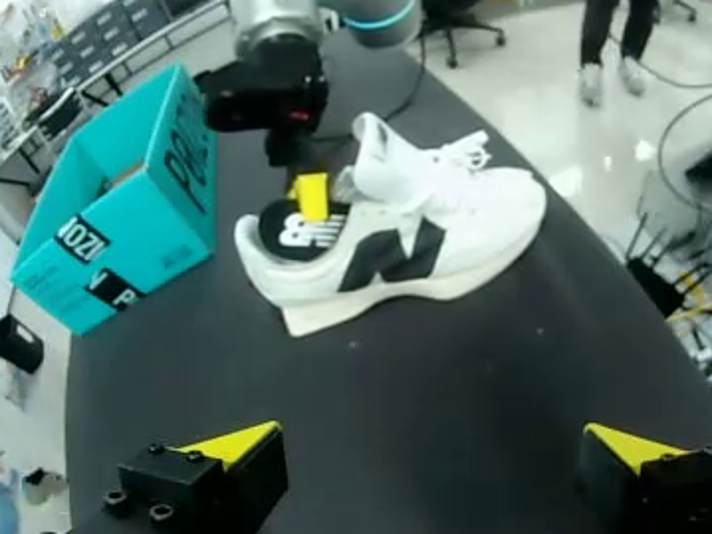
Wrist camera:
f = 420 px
Distance from camera to the point at [211, 18]: does it exceed 5.2 m? Write 1 for yes and 0 for no. -> 0
Hey, which is nearer the camera, the point at [157, 16] or the point at [229, 74]? -> the point at [229, 74]
How far into the scene is the point at [445, 439], counting from the camera? (in metres) -> 0.310 m
What's the distance to the point at [133, 145] from the camera position? (in metres) -> 0.767 m
